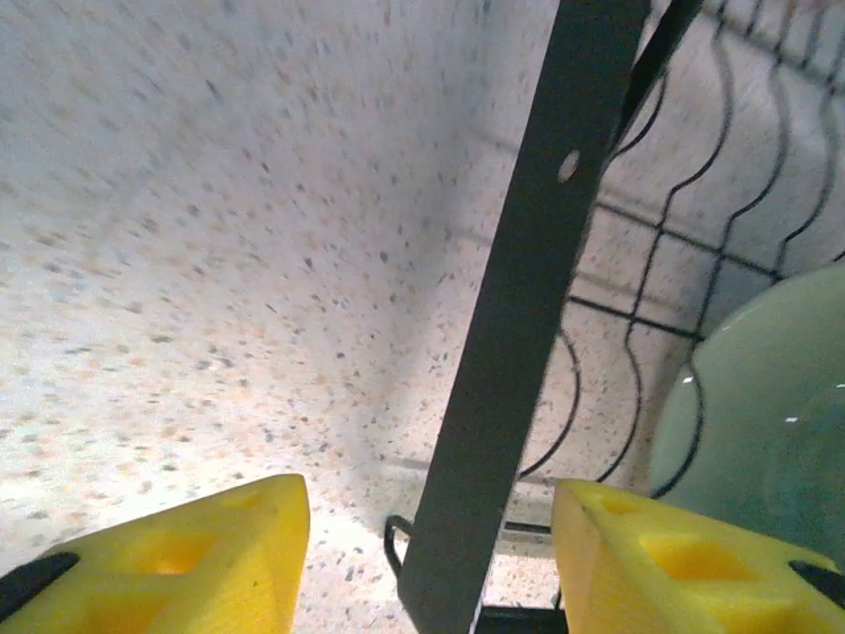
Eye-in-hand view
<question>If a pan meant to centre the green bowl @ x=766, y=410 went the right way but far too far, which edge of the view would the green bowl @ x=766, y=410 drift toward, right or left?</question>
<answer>left</answer>
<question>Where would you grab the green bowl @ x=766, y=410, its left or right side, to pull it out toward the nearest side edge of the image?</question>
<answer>right</answer>
